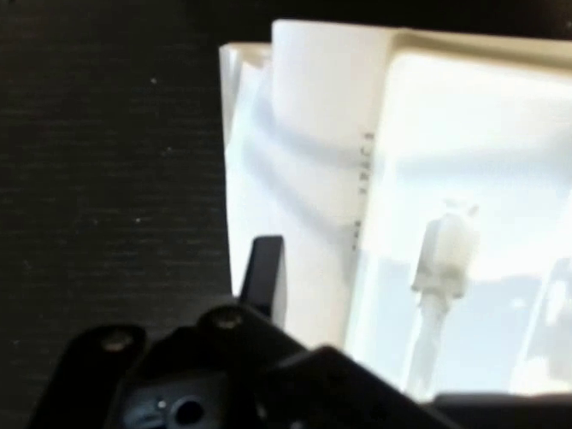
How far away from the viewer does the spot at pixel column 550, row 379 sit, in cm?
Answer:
18.6 centimeters or so.
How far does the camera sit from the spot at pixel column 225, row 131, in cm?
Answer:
Around 18.0 centimeters.
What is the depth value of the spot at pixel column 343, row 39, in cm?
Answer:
Roughly 16.5 centimeters from the viewpoint.
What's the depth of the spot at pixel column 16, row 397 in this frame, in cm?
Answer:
Its depth is about 22.7 centimeters.
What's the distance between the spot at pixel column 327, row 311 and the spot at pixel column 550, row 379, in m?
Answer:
It comes to 0.071 meters.
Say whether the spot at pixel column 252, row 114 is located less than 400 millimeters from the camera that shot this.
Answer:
Yes
